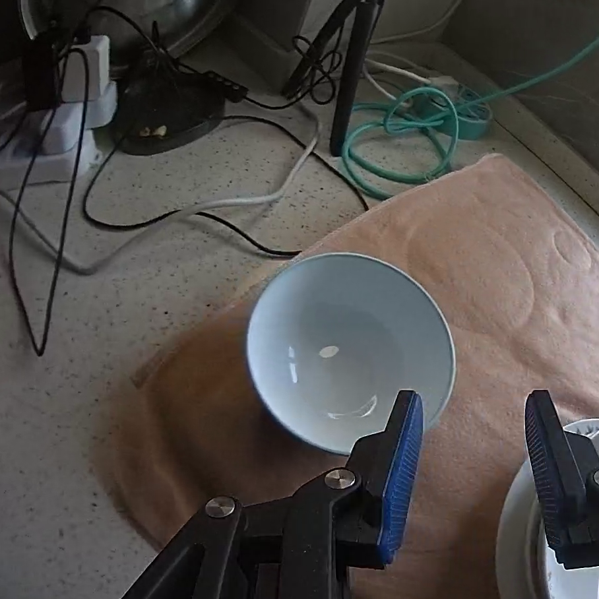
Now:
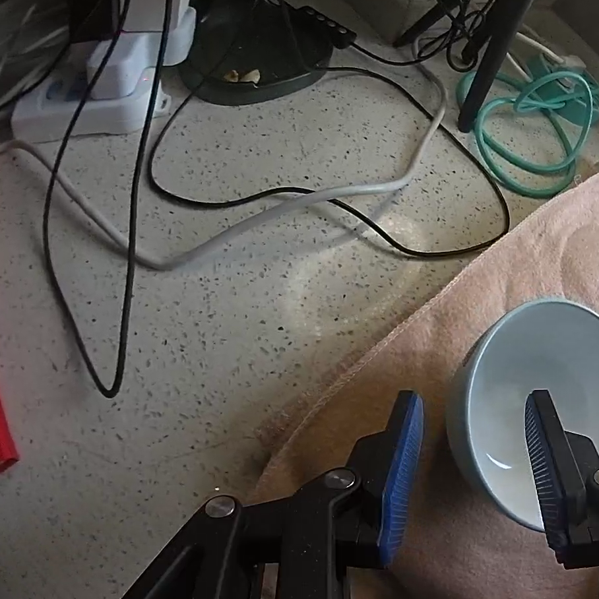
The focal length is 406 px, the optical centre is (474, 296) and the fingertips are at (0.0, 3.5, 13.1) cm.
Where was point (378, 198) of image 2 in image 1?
[251, 213]
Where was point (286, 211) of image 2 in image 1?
[173, 225]
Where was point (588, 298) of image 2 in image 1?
[437, 275]
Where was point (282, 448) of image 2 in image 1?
[144, 387]
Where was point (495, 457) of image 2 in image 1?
[323, 409]
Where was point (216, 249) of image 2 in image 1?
[125, 257]
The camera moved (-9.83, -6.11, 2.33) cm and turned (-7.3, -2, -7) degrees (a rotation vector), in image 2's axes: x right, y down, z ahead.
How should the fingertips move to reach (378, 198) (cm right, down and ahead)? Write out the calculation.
Same point in image 1: (251, 213)
Lens distortion: too large to triangulate
Depth: about 27.0 cm
Right of the camera: about -6.7 cm
Down from the camera: about -6.8 cm
From the fingertips = (right, down, depth) - fingertips = (-6.7, -6.8, 27.0) - (0.0, 3.5, 13.1) = (-6.7, -10.3, 13.9) cm
Between the fingers? no
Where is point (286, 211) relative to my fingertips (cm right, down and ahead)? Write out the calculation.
Same point in image 1: (173, 225)
Lens distortion: too large to triangulate
Depth: about 21.3 cm
Right of the camera: about -10.8 cm
Down from the camera: about -4.9 cm
From the fingertips = (right, down, depth) - fingertips = (-10.8, -4.9, 21.3) - (0.0, 3.5, 13.1) = (-10.8, -8.4, 8.2) cm
Between the fingers? no
